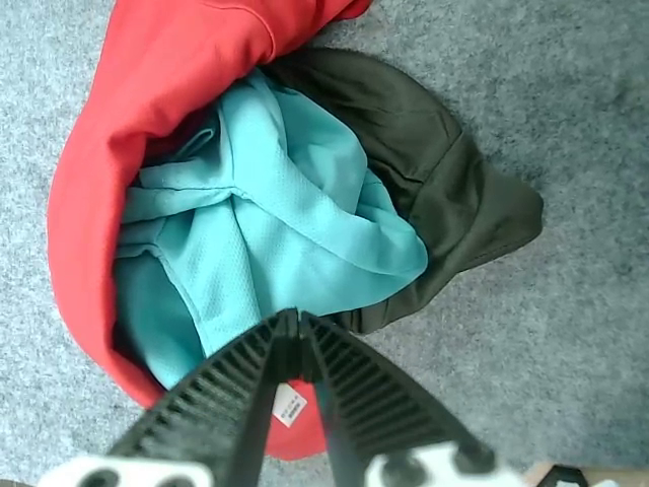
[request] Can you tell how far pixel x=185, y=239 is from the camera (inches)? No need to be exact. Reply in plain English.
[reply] Pixel x=185, y=239 sits 7 inches from the camera.
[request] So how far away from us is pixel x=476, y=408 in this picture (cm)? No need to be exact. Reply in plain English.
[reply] In camera coordinates, pixel x=476, y=408 has a depth of 26 centimeters.
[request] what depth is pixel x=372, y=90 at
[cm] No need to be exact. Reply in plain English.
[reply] Measured from the camera, pixel x=372, y=90 is 25 centimeters away.
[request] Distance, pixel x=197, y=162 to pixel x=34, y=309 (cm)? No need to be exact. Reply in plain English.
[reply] Going straight from pixel x=197, y=162 to pixel x=34, y=309 covers 23 centimeters.
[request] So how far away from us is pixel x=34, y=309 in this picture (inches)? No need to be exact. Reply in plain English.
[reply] The distance from the camera to pixel x=34, y=309 is 13 inches.
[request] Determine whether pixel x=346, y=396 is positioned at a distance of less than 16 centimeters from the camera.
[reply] Yes.
